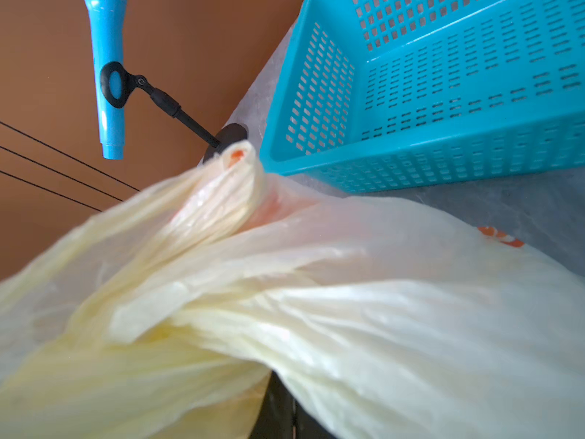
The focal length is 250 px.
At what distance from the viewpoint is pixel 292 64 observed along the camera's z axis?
0.261m

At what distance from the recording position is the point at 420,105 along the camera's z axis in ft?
0.871

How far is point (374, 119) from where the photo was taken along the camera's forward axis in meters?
0.298

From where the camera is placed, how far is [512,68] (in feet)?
0.727

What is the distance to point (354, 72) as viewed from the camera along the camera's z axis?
1.091ft

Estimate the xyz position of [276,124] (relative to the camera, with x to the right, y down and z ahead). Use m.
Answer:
(-0.016, -0.085, 0.234)

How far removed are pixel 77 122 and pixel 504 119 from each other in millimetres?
615

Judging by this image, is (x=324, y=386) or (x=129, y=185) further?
(x=129, y=185)

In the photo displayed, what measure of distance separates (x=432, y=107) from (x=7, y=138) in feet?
2.133

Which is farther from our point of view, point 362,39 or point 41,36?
point 41,36

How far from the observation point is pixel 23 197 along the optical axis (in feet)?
1.498

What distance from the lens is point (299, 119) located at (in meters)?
0.255

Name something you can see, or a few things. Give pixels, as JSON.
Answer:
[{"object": "film", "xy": [293, 304]}]

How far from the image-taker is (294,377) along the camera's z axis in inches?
2.90

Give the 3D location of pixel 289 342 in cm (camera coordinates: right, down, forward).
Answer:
(-0.1, 3.7, 8.0)

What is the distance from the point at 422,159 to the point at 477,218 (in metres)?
0.071

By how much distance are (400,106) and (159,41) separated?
466mm

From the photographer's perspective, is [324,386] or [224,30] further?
[224,30]
